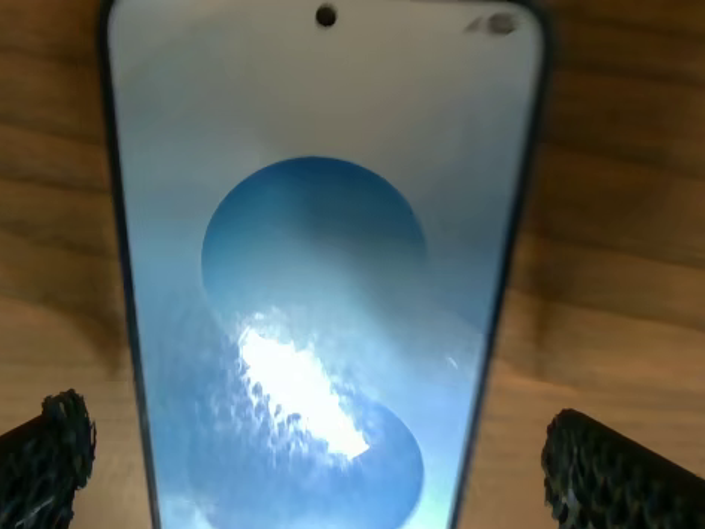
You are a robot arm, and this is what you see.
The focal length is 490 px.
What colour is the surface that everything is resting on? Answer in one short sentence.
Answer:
The surface is brown.
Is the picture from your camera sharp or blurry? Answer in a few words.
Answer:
Somewhat blurry
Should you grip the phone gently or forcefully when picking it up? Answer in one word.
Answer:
Gently
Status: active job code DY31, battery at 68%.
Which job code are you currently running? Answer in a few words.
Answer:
Job code DY31
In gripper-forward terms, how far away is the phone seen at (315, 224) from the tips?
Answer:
15 millimetres
